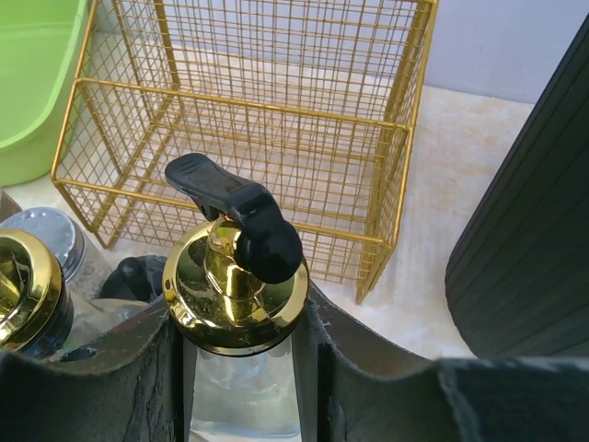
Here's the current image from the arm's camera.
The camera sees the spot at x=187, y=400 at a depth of 104 mm.
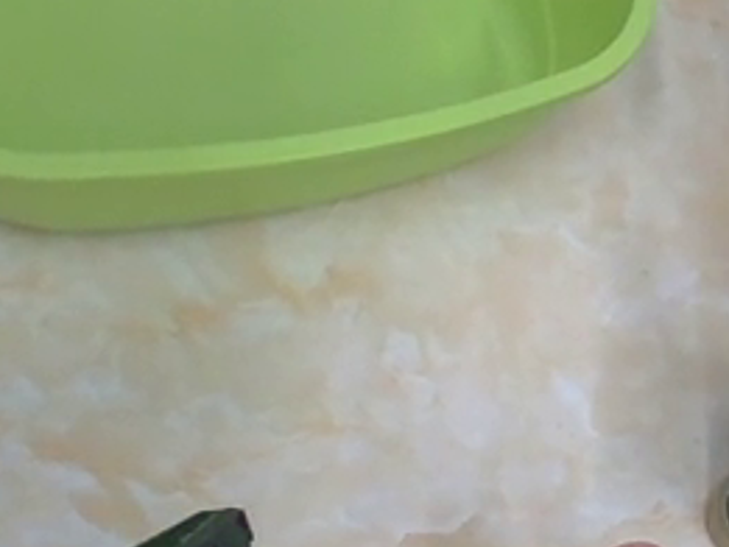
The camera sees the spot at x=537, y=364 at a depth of 448 mm.
